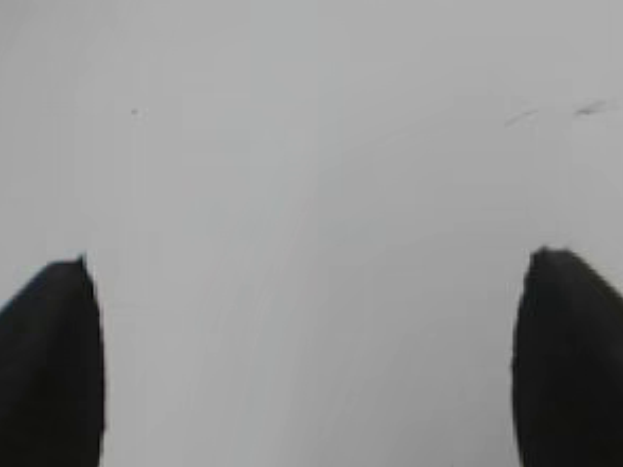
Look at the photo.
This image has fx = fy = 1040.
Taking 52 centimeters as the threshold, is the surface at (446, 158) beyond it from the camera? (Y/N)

N

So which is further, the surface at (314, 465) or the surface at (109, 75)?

surface at (109, 75)

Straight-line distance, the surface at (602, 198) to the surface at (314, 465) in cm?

13.7

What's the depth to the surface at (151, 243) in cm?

36.5

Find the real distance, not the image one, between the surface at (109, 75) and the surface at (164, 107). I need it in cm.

2.8

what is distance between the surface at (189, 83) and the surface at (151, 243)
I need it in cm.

6.9

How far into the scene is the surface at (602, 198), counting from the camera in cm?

36.8

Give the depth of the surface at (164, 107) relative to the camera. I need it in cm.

39.3

